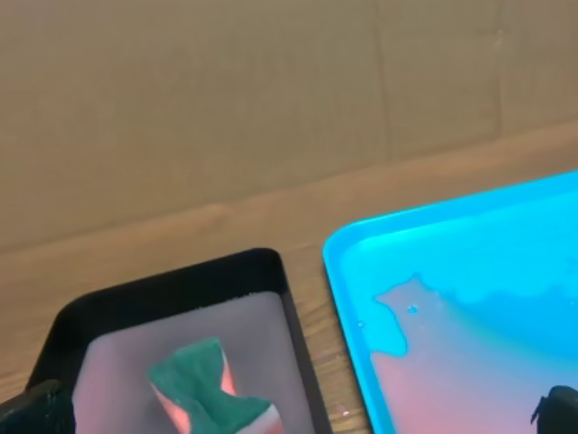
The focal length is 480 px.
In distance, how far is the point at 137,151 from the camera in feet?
1.94

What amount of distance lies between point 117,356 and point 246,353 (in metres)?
0.11

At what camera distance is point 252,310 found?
15.74 inches

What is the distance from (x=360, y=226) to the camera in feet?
1.51

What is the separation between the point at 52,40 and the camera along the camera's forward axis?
0.54 meters

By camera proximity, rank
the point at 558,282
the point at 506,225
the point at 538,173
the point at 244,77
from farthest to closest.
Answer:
the point at 244,77 > the point at 538,173 > the point at 506,225 > the point at 558,282

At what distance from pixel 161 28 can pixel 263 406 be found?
433mm

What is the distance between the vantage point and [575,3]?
1.843 feet

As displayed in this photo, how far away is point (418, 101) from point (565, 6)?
0.662ft

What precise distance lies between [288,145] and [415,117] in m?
0.16

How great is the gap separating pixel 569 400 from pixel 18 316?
0.51m

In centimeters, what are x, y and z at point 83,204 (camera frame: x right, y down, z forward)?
(-25.9, -1.5, 61.4)

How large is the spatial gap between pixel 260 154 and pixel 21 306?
0.31 metres

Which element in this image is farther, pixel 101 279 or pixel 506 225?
pixel 101 279

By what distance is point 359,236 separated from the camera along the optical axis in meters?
0.46

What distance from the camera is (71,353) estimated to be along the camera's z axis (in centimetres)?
38.4

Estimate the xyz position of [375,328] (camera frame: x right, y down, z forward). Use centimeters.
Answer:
(6.4, 8.2, 34.8)

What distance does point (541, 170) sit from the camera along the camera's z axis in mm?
508

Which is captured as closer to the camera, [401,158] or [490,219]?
[490,219]

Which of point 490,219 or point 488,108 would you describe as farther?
point 488,108

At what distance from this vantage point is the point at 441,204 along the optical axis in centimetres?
46.0

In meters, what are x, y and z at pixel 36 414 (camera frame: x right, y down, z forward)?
(-0.044, 0.034, 0.082)

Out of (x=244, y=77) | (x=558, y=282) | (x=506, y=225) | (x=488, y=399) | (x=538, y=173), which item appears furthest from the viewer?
(x=244, y=77)
